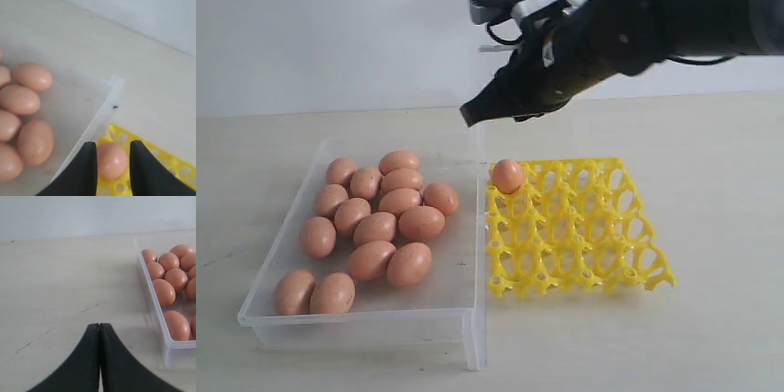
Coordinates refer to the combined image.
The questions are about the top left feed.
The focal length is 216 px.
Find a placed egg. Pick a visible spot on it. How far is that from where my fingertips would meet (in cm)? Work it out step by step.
Where the fingertips would meet: at (112, 157), depth: about 12.0 cm
Placed egg: at (111, 159), depth: about 23.7 cm
Ahead = object depth - fingertip depth = 23.7 - 12.0 = 11.7 cm
Right of the fingertips: about 0.1 cm
Down from the fingertips: about 3.4 cm
Total distance = sqrt(ahead^2 + right^2 + down^2) = sqrt(11.7^2 + 0.1^2 + 3.4^2) = 12.2 cm
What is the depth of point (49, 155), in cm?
29.6
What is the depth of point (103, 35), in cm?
42.5
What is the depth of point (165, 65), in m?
0.403
